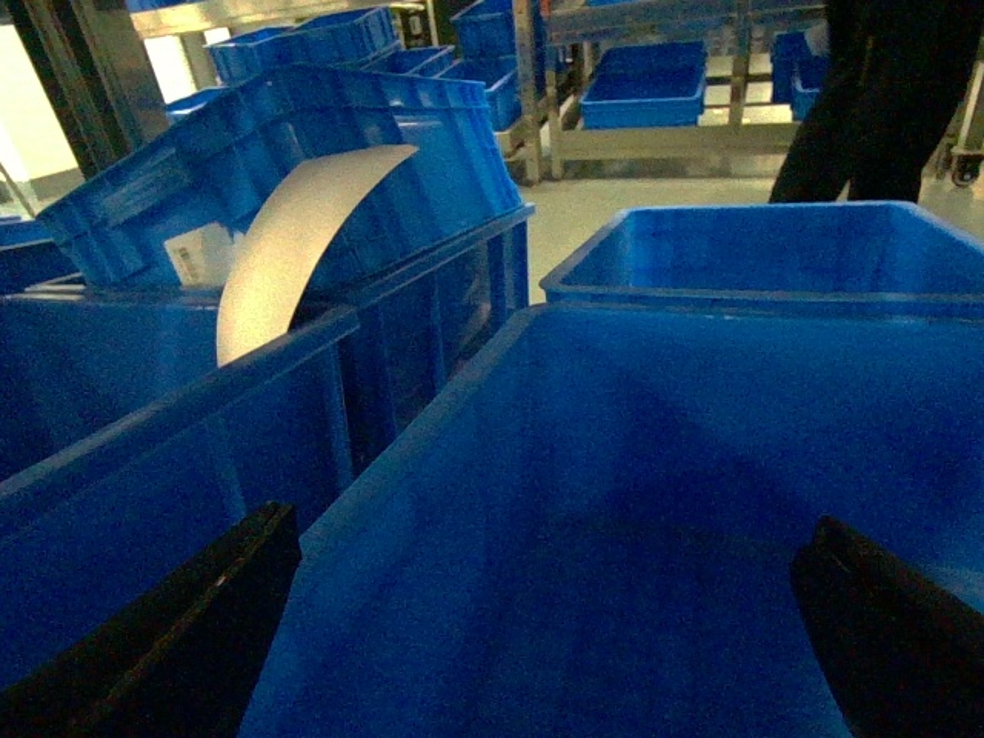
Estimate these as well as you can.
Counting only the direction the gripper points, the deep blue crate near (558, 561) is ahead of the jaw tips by 222 mm.
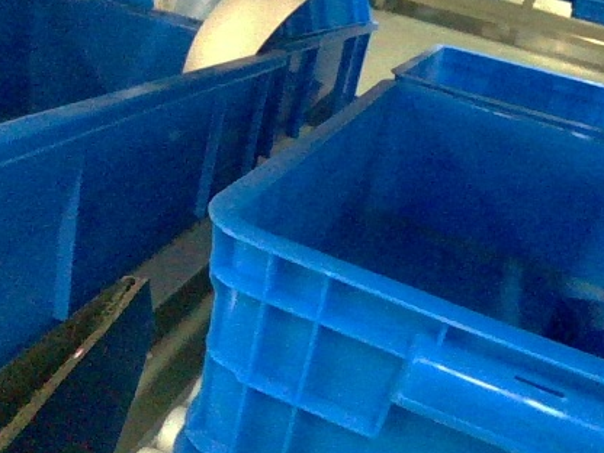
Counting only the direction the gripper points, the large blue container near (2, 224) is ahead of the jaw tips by 182 mm.
